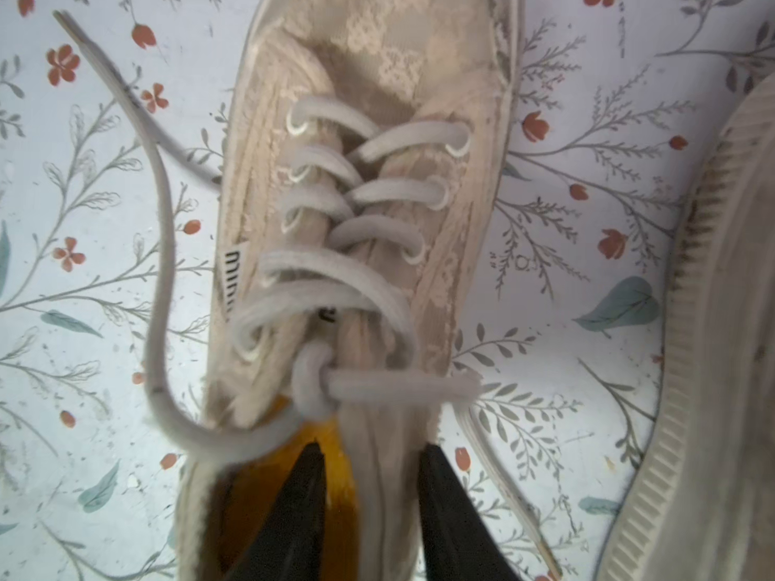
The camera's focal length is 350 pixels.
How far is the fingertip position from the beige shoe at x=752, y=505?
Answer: The Euclidean distance from the gripper fingertips to the beige shoe at x=752, y=505 is 11.2 centimeters.
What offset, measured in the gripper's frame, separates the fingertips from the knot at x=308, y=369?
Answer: My fingers reach the knot at x=308, y=369 once I move 1.4 centimeters to the left, 3.8 centimeters up and 0.7 centimeters back.
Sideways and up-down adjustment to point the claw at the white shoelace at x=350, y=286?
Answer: Relative to where the gripper currently aims, the white shoelace at x=350, y=286 lies 0.5 centimeters to the left and 5.0 centimeters up.
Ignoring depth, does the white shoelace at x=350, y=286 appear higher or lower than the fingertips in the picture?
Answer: The white shoelace at x=350, y=286 is higher in the picture.
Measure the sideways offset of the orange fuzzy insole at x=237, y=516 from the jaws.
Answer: The left/right gap between the gripper fingers and the orange fuzzy insole at x=237, y=516 measures 3.4 centimeters to the left.
